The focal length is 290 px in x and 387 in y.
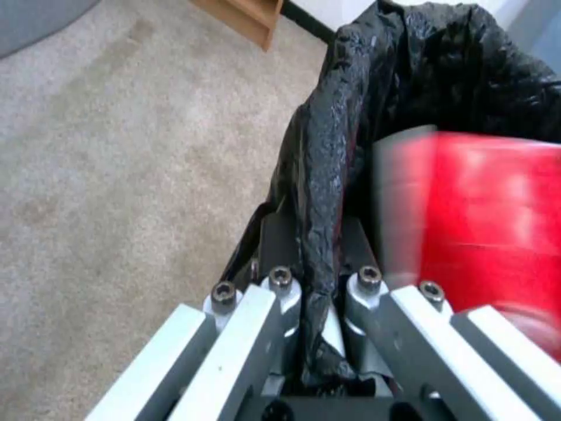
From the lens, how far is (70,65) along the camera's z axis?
52.7 centimetres

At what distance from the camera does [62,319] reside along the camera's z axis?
329mm

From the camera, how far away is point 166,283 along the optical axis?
1.326 feet

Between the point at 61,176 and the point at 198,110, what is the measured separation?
11.08 inches

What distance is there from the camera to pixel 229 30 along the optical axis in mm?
879

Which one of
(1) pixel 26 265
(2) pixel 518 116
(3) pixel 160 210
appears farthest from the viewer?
(3) pixel 160 210

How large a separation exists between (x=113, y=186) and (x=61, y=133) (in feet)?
0.36

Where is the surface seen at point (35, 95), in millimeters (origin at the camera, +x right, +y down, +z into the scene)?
(-405, -142, 464)

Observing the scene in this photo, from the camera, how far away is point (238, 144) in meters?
0.62

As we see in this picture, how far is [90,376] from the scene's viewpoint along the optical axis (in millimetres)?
314

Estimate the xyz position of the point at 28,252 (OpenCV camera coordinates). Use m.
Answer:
(-0.312, 0.039, 0.347)

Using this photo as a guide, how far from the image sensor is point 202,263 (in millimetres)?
444

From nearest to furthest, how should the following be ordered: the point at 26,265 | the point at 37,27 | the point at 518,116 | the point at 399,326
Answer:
1. the point at 399,326
2. the point at 518,116
3. the point at 26,265
4. the point at 37,27

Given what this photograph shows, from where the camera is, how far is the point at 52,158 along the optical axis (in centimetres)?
42.2

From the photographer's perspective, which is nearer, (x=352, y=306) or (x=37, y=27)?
(x=352, y=306)

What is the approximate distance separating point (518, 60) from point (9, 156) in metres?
0.57

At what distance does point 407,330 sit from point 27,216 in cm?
46.9

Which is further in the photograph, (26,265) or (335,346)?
(26,265)

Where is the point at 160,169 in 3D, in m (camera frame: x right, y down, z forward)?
(-0.212, -0.053, 0.498)

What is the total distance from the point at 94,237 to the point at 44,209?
6.8 centimetres

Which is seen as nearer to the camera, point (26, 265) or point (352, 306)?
point (352, 306)

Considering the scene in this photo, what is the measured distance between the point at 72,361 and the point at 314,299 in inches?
13.79

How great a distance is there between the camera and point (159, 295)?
392 mm
